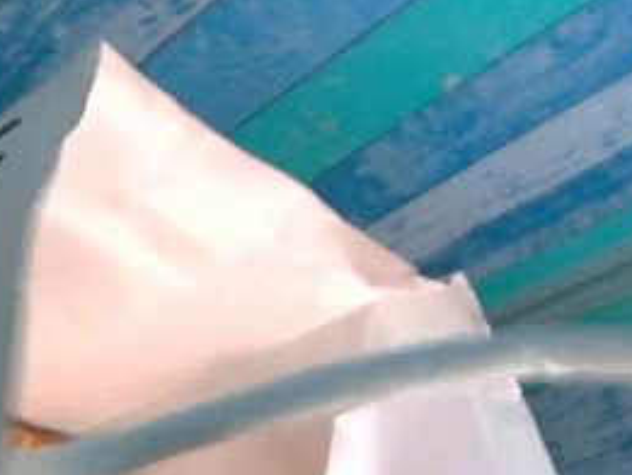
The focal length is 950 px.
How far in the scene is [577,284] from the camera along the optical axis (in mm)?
944

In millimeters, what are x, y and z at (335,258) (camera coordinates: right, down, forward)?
(3, 4, 185)

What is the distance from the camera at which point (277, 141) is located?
638 mm

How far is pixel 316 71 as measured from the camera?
0.589m

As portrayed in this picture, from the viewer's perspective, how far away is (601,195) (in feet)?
2.736

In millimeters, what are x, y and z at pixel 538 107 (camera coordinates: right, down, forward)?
(151, -88, 693)

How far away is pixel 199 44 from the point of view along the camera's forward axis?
53.9 centimetres

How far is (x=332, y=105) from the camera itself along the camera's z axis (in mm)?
622

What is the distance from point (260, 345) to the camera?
7.70 inches

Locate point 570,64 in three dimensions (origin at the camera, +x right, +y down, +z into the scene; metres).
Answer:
(0.162, -0.111, 0.657)

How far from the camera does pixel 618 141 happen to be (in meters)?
0.764

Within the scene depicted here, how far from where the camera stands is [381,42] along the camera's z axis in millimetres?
585
